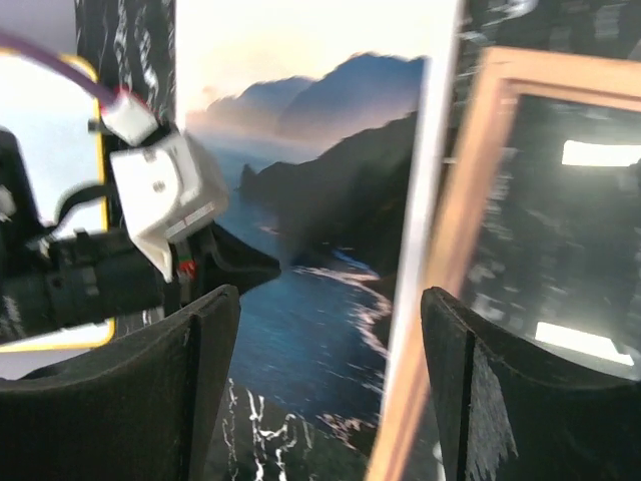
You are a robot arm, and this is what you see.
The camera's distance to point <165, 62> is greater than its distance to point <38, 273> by 223 mm.
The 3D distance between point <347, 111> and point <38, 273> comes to 222 mm.
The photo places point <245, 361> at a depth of 434 mm.
